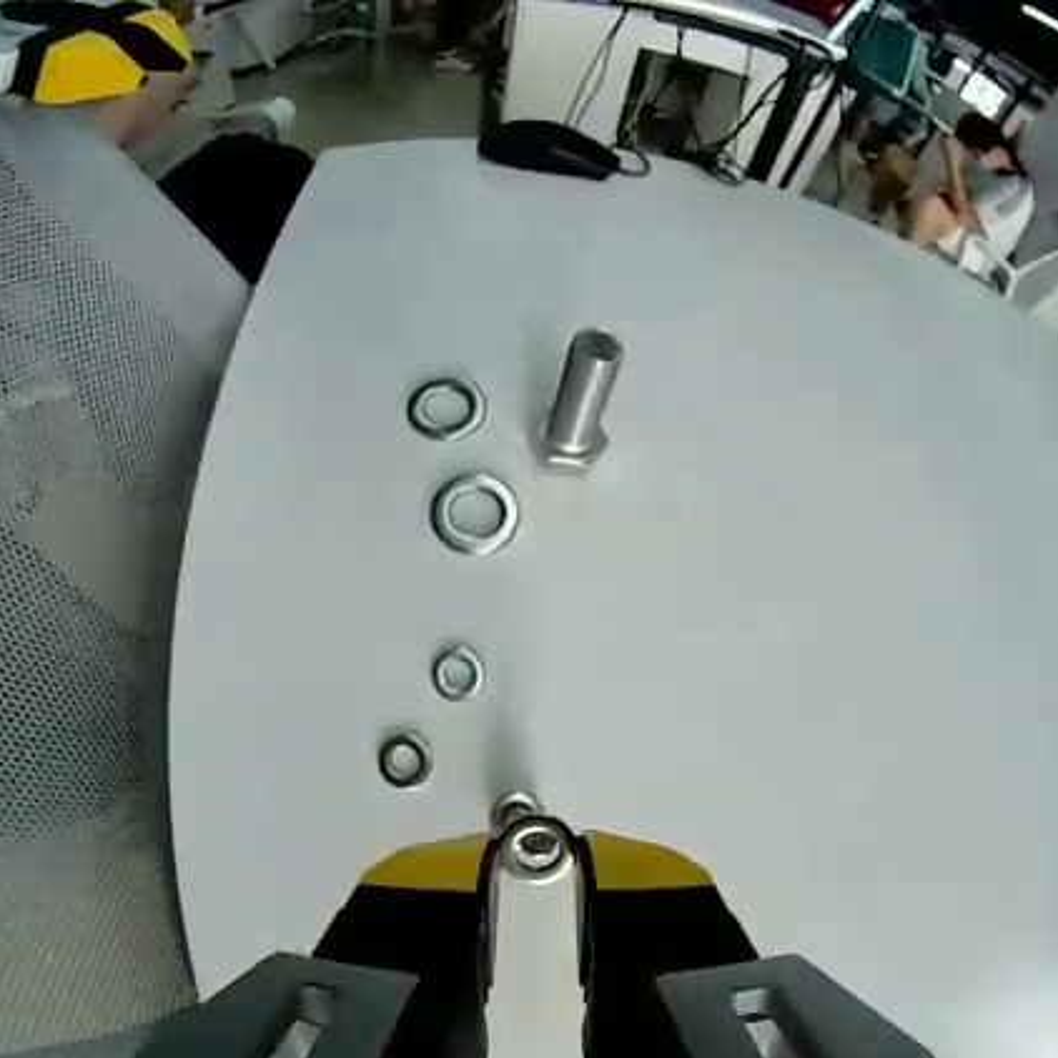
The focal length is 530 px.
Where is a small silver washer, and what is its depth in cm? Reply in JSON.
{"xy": [480, 545], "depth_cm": 21.1}
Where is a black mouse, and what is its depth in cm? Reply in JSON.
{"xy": [552, 149], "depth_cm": 29.1}
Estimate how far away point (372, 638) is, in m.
0.20
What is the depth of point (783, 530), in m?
0.23
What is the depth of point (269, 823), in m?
0.17
